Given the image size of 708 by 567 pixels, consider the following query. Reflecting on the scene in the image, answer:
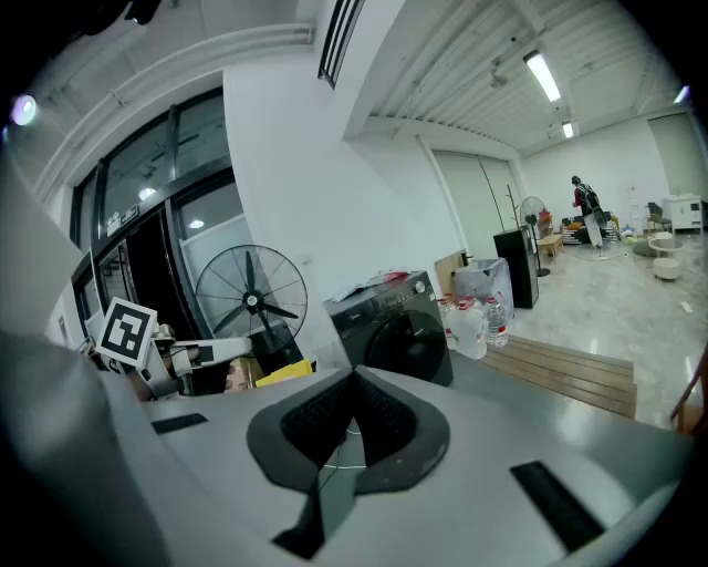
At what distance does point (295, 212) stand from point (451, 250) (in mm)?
1807

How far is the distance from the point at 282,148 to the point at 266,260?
1.155m

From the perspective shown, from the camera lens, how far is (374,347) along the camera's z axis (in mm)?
760

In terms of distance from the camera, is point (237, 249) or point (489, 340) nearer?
point (237, 249)

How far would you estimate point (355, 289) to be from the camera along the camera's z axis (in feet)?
3.414

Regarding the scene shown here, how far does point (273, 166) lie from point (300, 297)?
123.7 centimetres

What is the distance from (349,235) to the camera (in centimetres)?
149.7

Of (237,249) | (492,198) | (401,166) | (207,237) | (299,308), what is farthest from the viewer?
(492,198)

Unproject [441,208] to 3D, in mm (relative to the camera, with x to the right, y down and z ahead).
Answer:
(1092, -949, 1858)

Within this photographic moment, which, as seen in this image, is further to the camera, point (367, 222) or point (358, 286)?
point (367, 222)

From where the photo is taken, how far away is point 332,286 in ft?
4.792

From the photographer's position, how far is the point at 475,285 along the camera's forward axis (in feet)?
5.076

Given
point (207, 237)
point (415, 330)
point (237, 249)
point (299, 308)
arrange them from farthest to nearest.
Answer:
point (207, 237), point (299, 308), point (237, 249), point (415, 330)

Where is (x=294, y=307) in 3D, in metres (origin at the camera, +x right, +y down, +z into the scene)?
(-0.444, 0.170, 1.190)

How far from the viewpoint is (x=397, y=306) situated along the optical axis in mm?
815

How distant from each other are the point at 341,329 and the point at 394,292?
312mm

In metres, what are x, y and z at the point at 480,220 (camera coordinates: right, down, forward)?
(2.093, -1.056, 2.304)

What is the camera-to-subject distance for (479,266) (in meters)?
1.798

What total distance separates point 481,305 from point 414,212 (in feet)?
3.960

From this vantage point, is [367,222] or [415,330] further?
[367,222]

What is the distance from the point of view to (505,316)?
1205 mm

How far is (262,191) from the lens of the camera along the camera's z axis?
1252mm

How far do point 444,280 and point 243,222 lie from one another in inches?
89.50
